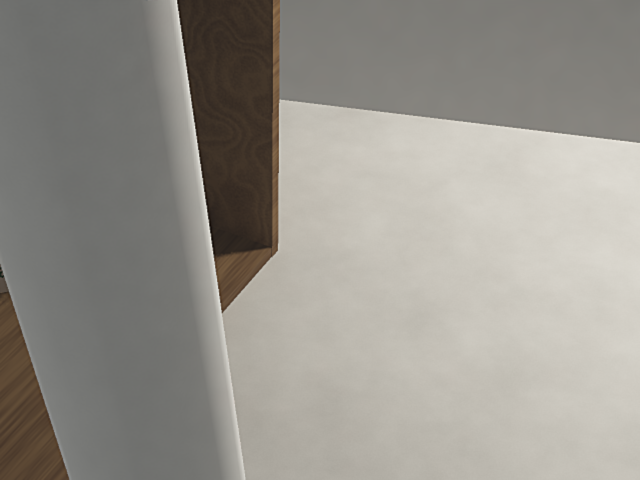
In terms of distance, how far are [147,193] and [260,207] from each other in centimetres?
74.2

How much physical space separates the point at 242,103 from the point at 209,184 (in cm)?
8.7

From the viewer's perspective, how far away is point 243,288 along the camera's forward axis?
41.19 inches

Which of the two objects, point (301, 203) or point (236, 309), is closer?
point (236, 309)

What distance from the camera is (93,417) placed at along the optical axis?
0.368m

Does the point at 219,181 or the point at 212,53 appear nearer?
the point at 212,53

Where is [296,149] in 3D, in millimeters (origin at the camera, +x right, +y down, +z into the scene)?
(-20, -76, 1190)

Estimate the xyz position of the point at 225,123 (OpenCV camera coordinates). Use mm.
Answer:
(-68, -84, 1023)

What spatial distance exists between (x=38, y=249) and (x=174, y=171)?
3.5 centimetres

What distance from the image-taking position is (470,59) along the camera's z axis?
8.721ft

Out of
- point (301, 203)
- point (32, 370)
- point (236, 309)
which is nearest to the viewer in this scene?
point (32, 370)

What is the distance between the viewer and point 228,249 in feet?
3.503

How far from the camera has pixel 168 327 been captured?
1.138 ft

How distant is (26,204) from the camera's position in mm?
306

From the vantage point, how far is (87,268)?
320 mm

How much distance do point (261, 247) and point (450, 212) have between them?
0.161 metres

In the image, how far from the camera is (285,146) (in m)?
1.193

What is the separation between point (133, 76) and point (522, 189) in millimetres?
890

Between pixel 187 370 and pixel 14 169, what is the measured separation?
0.285ft

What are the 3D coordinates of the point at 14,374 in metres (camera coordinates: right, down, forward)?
(-0.206, 0.091, 0.957)

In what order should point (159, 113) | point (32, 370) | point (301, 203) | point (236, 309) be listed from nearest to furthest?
point (159, 113) < point (32, 370) < point (236, 309) < point (301, 203)

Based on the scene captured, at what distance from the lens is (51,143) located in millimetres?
290
